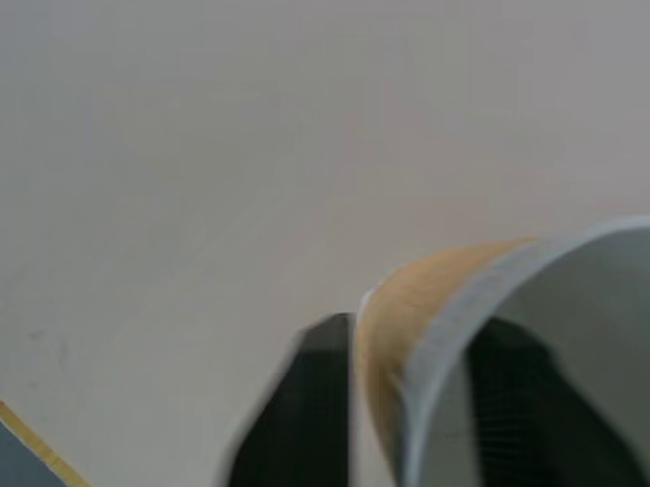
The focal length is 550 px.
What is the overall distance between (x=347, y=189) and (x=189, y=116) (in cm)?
5.1

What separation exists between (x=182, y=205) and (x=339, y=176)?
4.7cm

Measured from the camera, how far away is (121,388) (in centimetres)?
16.3

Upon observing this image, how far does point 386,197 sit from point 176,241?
6.4cm

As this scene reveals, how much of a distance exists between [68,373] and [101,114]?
0.250 feet

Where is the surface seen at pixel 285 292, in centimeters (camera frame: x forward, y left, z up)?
(16.7, 1.2, -1.5)

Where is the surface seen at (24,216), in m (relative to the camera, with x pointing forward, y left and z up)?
(0.157, 0.085, 0.007)

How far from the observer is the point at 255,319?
166mm

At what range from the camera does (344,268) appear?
168mm

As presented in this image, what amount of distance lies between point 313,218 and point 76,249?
69 millimetres

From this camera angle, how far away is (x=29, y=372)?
0.524 ft

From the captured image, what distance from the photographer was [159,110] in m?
0.16

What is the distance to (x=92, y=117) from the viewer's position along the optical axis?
158 mm

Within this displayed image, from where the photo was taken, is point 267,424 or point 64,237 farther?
point 64,237

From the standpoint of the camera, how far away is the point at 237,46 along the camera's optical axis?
0.529 feet

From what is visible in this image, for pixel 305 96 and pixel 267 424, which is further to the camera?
pixel 305 96

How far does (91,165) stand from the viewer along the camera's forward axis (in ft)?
0.52

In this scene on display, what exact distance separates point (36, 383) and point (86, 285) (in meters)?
0.03

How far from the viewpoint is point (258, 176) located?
163 millimetres

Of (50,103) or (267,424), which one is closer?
(267,424)

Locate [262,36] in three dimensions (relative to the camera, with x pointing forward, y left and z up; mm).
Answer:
(162, 18, 61)
